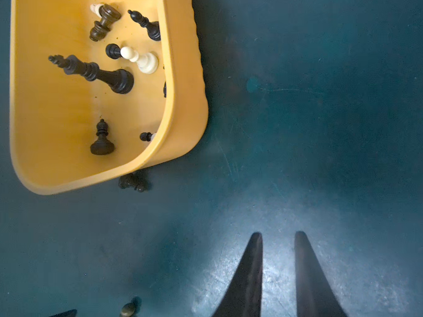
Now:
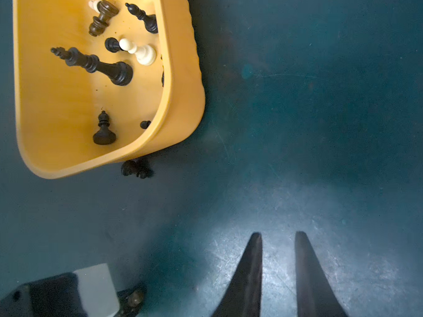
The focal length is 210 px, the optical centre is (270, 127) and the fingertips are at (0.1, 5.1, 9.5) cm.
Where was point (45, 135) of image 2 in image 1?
[41, 146]
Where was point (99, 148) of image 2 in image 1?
[96, 159]
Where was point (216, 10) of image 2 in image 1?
[222, 19]
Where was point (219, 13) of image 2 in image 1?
[225, 22]
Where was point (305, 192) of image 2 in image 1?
[311, 215]
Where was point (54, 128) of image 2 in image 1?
[50, 138]
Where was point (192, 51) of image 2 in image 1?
[195, 61]
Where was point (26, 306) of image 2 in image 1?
out of view
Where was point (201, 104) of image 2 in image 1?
[204, 117]
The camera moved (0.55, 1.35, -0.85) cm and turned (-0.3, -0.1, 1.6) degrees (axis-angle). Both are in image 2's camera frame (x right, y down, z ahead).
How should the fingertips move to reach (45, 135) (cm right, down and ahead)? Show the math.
Same point in image 1: (41, 146)
Lens distortion: small
Without the rotation = (41, 146) rotated by (0.3, 0.1, -1.6) degrees = (43, 151)
Parallax in y = 151 - 135 = 16 px
Pixels from centre = 151 - 127 = 24 px
Depth = (focal length * move down - pixels from centre * move ahead) / parallax = (210 * 1.35 - 24 * (-0.85)) / 16 = (283.5 - (-20.4)) / 16 = 303.9 / 16 = 19.0 cm
Right of the camera = (x - centre x) * depth / focal length = (45 - 270) * 19.0 / 210 = -20.4 cm
Down from the camera = (y - centre y) * depth / focal length = (135 - 127) * 19.0 / 210 = 0.7 cm
From the fingertips = (right, down, depth) - fingertips = (-20.4, 0.7, 19.0) - (0.1, 5.1, 9.5) = (-20.5, -4.4, 9.5) cm
Would closing now pinch that exact spot? no
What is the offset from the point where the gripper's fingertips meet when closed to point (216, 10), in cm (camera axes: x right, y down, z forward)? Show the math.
Same point in image 1: (222, 19)
Lens distortion: small
Without the rotation = (222, 19) rotated by (0.3, 0.1, -1.6) degrees = (219, 19)
Parallax in y = 19 - 10 = 9 px, too small to triangulate
Depth by eye ~ 23.2 cm
Right of the camera ~ -6.0 cm
Down from the camera ~ -12.2 cm
From the fingertips = (right, down, depth) - fingertips = (-6.0, -12.2, 23.2) - (0.1, 5.1, 9.5) = (-6.1, -17.3, 13.7) cm
Would closing now pinch that exact spot? no
